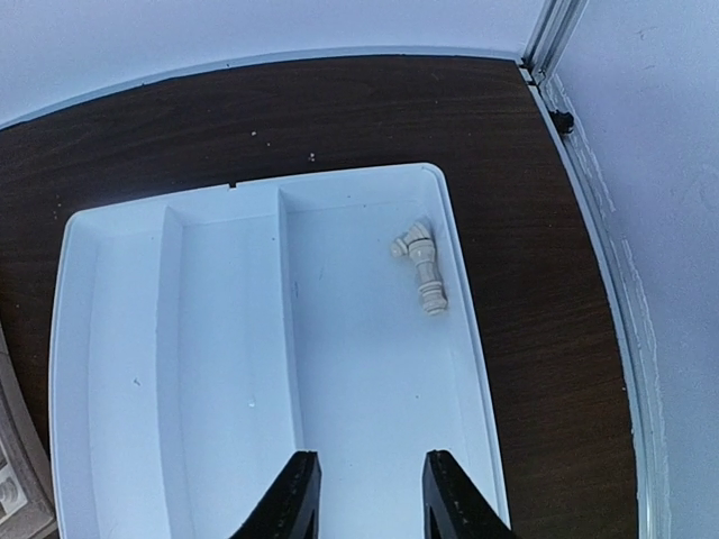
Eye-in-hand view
Prompt: How far from the camera would you say the spot at pixel (530, 138) is?
Response: ~0.311 metres

Prompt: What's the z-distance of the white tray at pixel (67, 338) from the camera?
Response: ~0.201 metres

Prompt: How far off is the spot at pixel (149, 477) from whoever took this picture?
Response: ~0.196 metres

